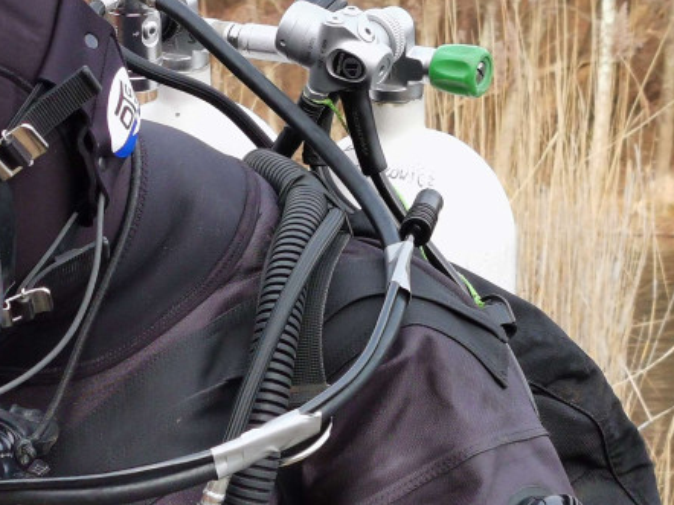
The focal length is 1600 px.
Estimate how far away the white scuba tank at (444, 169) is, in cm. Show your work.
Endpoints: (376, 103), (514, 291)
Physical span ≈ 37.3 cm
Span in the image = √((514 − 376)² + (291 − 103)²) = 233 px
Distance = focal length × physical span ÷ span in the image = 1600 × 37.3 ÷ 233 = 256.1 cm
